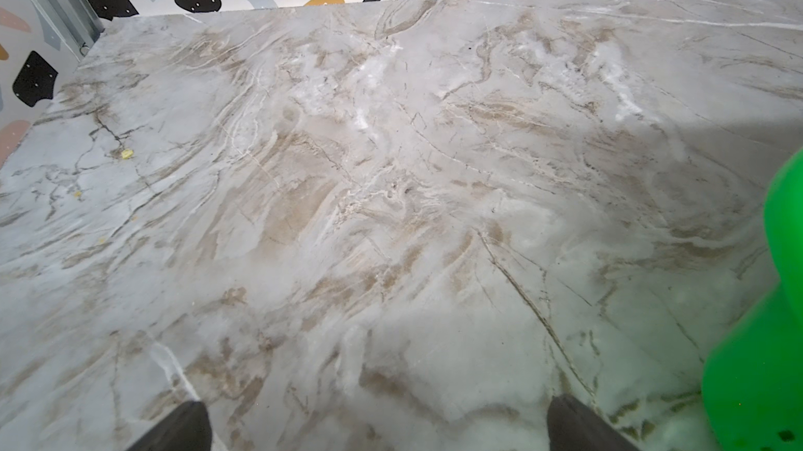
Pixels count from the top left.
Q1. Give the end-effector-frame move to the basket at (786,341), all three parts.
A1. Right: 11.7 centimetres / up: 1.3 centimetres / forward: 1.2 centimetres.

